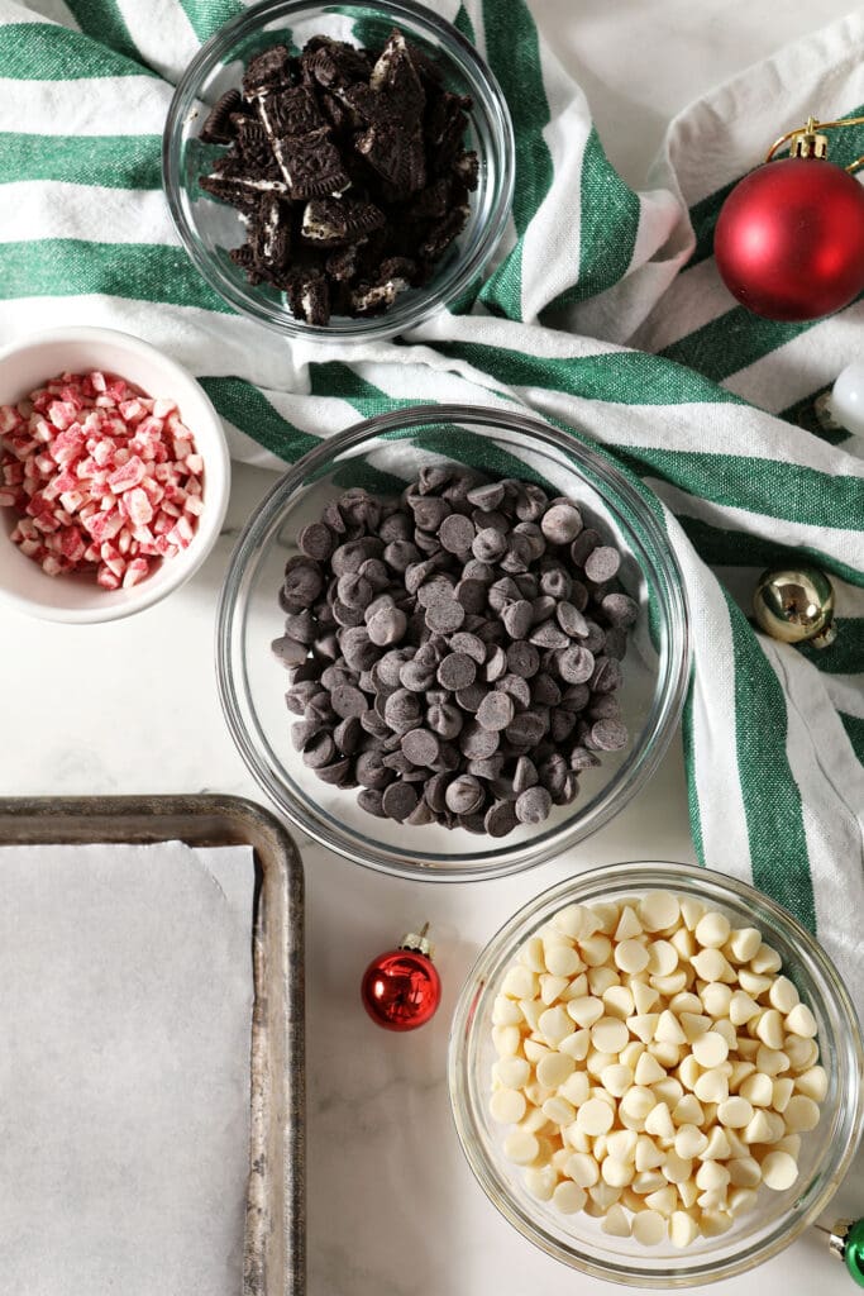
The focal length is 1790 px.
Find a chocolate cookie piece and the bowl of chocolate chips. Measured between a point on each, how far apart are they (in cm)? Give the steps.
Chocolate cookie piece: at (399, 79), depth: about 63.8 cm
Bowl of chocolate chips: at (453, 643), depth: about 64.7 cm
Gap across the image: about 20.1 cm
Depth gap = 64.7 - 63.8 = 0.9 cm
Total distance = sqrt(gap across the image^2 + depth gap^2) = sqrt(20.1^2 + 0.9^2) = 20.1 cm
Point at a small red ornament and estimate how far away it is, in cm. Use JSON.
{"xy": [402, 985], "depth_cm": 66.9}
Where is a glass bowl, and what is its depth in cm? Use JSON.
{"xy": [387, 472], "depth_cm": 69.8}
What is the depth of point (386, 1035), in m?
0.69
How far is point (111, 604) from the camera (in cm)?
66.2
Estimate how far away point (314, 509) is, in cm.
69.9
